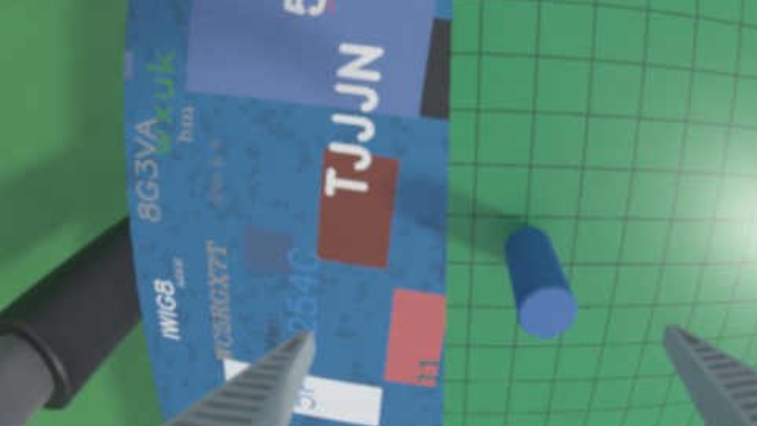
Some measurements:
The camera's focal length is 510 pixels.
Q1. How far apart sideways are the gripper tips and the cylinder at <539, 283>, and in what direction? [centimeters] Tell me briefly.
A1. In the left-right direction, the cylinder at <539, 283> is displaced from the claw by 2.4cm right.

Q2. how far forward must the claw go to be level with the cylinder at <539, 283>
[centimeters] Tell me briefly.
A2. The cylinder at <539, 283> lies ahead of the gripper tips, along the gripper axis, by 6.3cm.

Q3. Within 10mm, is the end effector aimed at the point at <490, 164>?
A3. nope

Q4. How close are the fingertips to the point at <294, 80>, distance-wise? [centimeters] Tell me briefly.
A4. The distance from the fingertips to the point at <294, 80> is 16.0cm.

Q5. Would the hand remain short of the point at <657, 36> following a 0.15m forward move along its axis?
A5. nope

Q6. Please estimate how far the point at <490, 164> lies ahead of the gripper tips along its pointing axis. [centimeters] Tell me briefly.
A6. The remaining forward travel before the fingers are even with the point at <490, 164> is 12.0cm.

